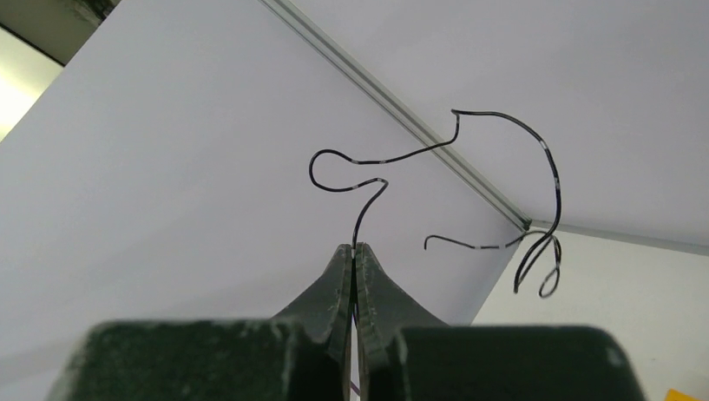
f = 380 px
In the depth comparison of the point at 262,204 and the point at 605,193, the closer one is the point at 605,193.
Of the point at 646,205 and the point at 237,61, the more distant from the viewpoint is the point at 237,61.
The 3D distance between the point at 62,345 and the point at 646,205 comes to 97.7 centimeters.
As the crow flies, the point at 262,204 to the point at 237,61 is 27.3 centimeters.
